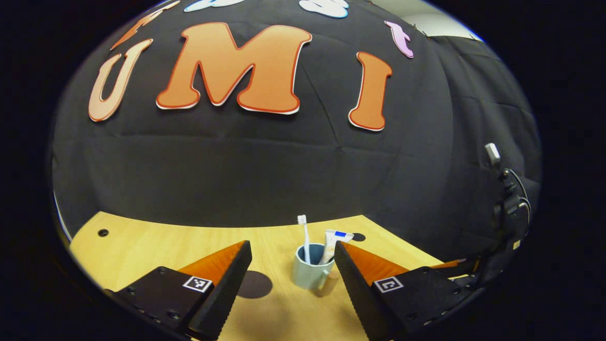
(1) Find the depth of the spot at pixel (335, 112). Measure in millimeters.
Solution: Its depth is about 462 mm.
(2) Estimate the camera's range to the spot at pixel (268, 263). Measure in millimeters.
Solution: Roughly 367 mm from the viewpoint.
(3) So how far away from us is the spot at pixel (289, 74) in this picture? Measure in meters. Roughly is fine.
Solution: 0.36 m or so.
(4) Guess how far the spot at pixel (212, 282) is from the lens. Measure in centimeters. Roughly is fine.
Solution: 6 cm, roughly.
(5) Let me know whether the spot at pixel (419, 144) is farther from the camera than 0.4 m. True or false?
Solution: True
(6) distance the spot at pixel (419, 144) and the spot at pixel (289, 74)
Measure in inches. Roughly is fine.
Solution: 26 in
